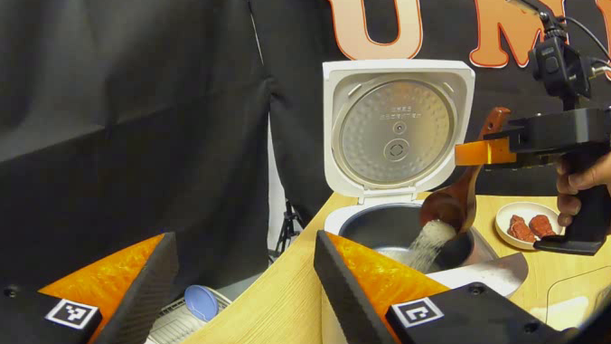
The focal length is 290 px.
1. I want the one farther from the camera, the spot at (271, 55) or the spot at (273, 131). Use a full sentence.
Out of the spot at (271, 55) and the spot at (273, 131), the one further from the camera is the spot at (273, 131).
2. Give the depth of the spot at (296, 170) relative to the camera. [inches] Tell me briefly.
The scene depth at the spot at (296, 170) is 47 inches.
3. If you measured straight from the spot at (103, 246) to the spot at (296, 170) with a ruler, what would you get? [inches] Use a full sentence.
Taking depth into account, the spot at (103, 246) and the spot at (296, 170) are 31 inches apart.
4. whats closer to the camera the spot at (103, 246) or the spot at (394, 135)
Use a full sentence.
Comparing the spot at (103, 246) with the spot at (394, 135), the nearer to the camera is the spot at (394, 135).
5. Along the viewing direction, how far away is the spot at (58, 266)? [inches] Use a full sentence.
Looking through the camera, the spot at (58, 266) is about 18 inches away.
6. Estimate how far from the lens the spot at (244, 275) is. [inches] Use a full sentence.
The estimated depth of the spot at (244, 275) from the camera is 50 inches.
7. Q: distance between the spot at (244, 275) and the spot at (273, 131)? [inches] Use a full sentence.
In the real scene, the spot at (244, 275) and the spot at (273, 131) are separated by 30 inches, point to point.
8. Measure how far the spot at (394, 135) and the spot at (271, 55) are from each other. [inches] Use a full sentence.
Taking depth into account, the spot at (394, 135) and the spot at (271, 55) are 28 inches apart.
